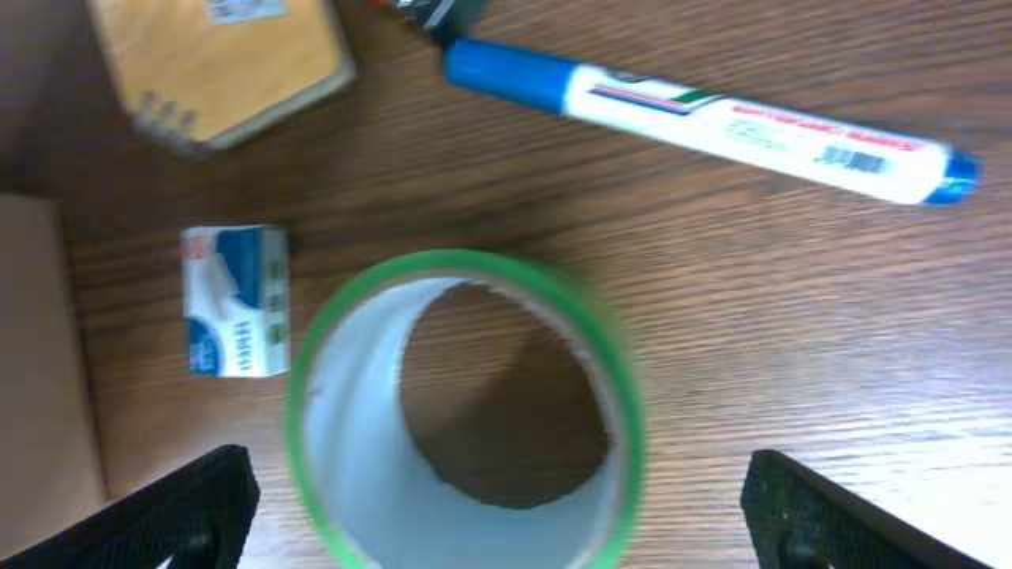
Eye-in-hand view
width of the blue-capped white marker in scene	1.5 cm
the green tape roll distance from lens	17.1 cm
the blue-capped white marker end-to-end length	14.0 cm
